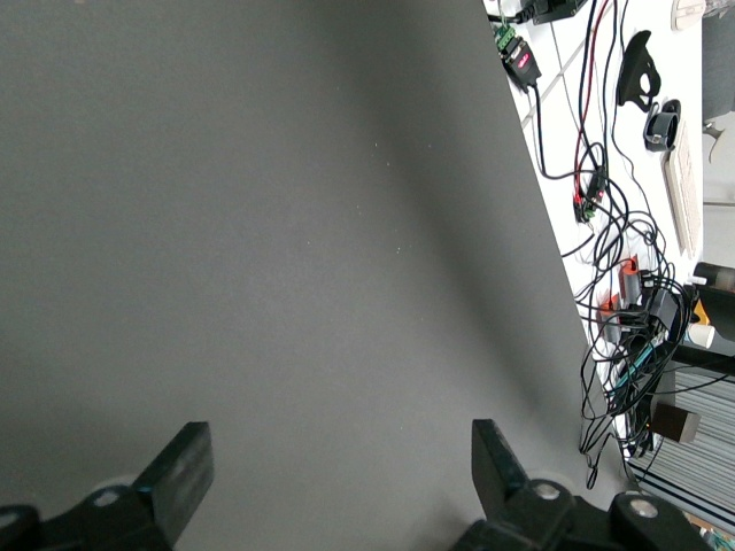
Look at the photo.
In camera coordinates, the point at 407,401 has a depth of 51 centimetres.
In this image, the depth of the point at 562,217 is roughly 69 centimetres.
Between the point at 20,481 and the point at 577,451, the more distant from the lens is the point at 577,451.
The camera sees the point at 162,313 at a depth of 31 centimetres.
